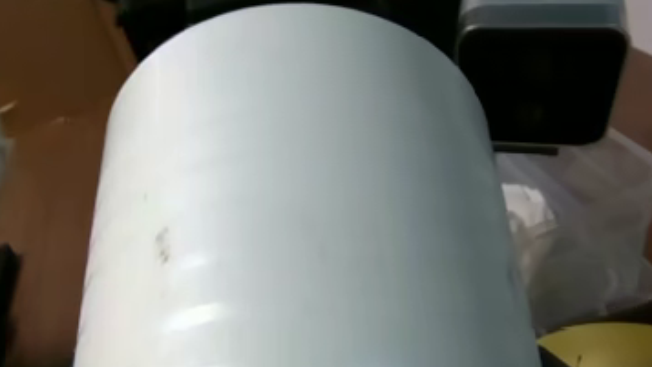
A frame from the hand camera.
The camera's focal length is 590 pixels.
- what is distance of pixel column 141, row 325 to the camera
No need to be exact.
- Looks like 3 inches.
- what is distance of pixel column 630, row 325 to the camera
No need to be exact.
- Looks like 15 inches.
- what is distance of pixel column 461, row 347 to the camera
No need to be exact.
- Looks like 3 inches.
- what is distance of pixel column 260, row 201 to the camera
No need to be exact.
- Looks like 3 inches.
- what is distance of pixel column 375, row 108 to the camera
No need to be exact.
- Looks like 3 inches.
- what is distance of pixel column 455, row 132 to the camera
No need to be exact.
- Looks like 4 inches.
